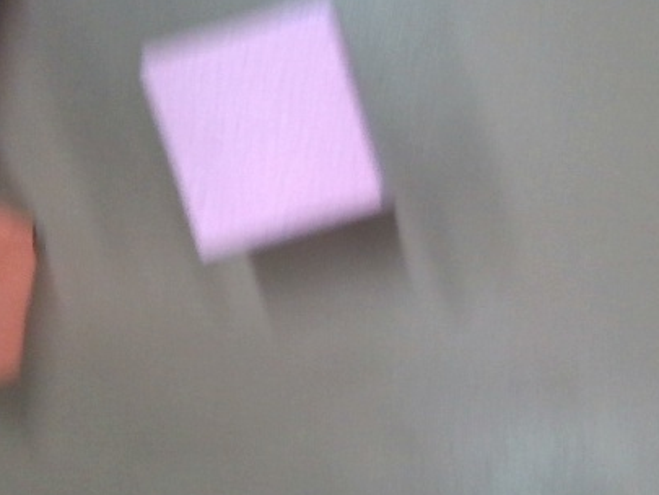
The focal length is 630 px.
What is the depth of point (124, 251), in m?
0.257
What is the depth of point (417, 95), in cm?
24.8
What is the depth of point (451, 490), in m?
0.273
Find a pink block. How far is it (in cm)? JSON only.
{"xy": [251, 95], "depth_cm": 18.9}
